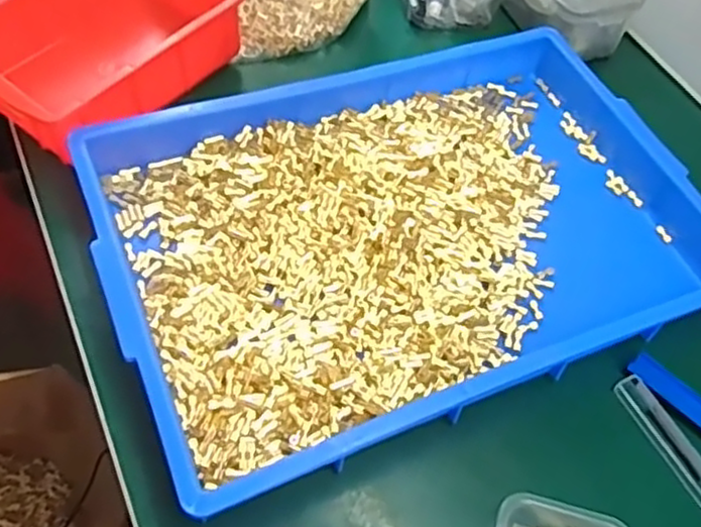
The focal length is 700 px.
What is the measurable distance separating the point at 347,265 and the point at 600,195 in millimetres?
229

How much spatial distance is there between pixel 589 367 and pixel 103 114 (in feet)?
1.28

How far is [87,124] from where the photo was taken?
507 millimetres

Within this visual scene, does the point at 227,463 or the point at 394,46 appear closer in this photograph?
the point at 227,463

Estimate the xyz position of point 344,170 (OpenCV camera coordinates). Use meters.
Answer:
(-0.005, -0.073, 0.548)

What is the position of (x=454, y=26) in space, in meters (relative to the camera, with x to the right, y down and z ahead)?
(0.103, -0.233, 0.689)

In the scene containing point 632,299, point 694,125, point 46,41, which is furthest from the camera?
point 694,125

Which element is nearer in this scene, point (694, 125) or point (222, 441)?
point (222, 441)

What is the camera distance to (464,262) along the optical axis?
1.690 ft

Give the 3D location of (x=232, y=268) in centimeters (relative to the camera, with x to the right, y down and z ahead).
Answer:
(-8.2, 0.3, 49.0)

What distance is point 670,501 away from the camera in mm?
447

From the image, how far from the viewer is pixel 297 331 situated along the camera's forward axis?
1.543ft

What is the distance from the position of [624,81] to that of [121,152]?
49.0cm

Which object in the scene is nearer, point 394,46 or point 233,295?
point 233,295

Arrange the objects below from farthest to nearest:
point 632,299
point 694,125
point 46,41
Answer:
1. point 694,125
2. point 46,41
3. point 632,299

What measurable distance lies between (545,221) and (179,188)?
0.932 ft

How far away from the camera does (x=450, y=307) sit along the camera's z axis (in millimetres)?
492

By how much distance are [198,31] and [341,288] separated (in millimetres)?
238

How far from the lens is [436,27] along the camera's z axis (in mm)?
693

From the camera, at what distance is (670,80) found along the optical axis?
67.9 centimetres

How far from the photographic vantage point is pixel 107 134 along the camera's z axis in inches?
20.31

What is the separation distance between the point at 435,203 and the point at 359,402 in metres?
0.17

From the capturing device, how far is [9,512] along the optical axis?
3.651 feet
